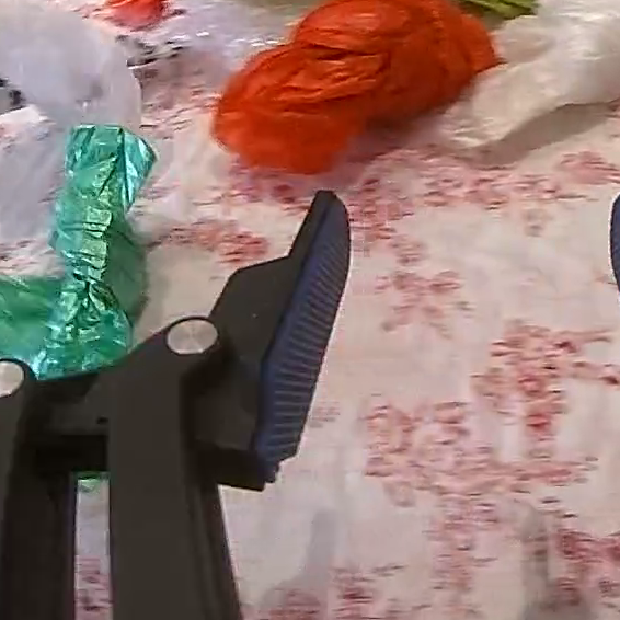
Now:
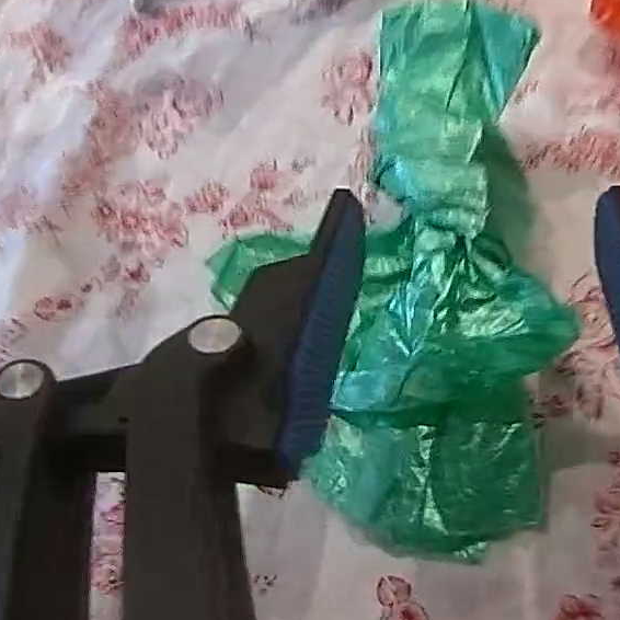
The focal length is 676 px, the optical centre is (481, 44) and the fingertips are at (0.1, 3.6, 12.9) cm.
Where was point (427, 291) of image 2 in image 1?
[62, 314]
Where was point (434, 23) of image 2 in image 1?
[97, 142]
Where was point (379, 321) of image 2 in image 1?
[40, 337]
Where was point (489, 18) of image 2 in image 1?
[129, 140]
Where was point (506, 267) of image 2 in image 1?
[111, 306]
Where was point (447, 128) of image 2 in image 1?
[94, 215]
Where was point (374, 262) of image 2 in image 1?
[48, 303]
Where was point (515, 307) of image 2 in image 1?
[107, 328]
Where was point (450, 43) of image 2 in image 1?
[105, 157]
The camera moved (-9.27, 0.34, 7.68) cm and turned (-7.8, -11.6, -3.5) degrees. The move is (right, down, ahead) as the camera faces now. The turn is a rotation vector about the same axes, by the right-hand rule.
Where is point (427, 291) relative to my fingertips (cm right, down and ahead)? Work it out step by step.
In image 1: (62, 314)
Lens distortion: too large to triangulate
Depth by eye ≈ 13.8 cm
Right of the camera ≈ -1.1 cm
Down from the camera ≈ 5.3 cm
Offset = (right, down, depth) − fingertips = (-1.1, 5.3, 13.8) − (0.1, 3.6, 12.9) = (-1.2, 1.7, 0.9) cm
Is that point where the fingertips would close? no
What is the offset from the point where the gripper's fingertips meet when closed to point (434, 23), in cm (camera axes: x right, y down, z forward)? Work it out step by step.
In image 1: (97, 142)
Lens distortion: too large to triangulate
Depth by eye ≈ 19.0 cm
Right of the camera = (x − centre x) × depth / focal length = (434 − 481) × 19.0 / 676 = -1.3 cm
Down from the camera = (y − centre y) × depth / focal length = (23 − 44) × 19.0 / 676 = -0.6 cm
Offset = (right, down, depth) − fingertips = (-1.3, -0.6, 19.0) − (0.1, 3.6, 12.9) = (-1.4, -4.2, 6.1) cm
Is that point where the fingertips would close? no
